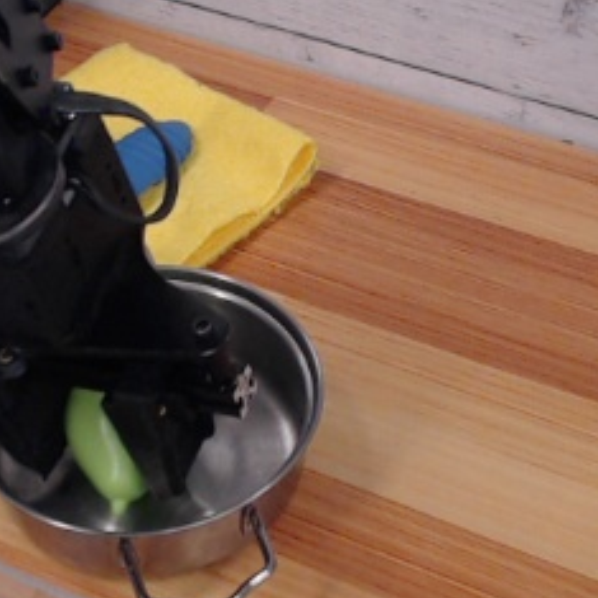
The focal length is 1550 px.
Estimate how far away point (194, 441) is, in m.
0.426
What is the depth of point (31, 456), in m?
0.433
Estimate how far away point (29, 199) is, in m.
0.346
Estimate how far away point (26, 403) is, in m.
0.426
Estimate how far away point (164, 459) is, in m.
0.401
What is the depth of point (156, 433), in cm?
39.0
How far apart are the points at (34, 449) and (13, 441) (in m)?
0.008
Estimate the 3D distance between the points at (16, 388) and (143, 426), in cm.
4.9
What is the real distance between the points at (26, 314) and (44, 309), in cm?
0.7
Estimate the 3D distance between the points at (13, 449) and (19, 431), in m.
0.009
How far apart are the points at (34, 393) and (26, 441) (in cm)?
1.4
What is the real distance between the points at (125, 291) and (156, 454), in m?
0.045
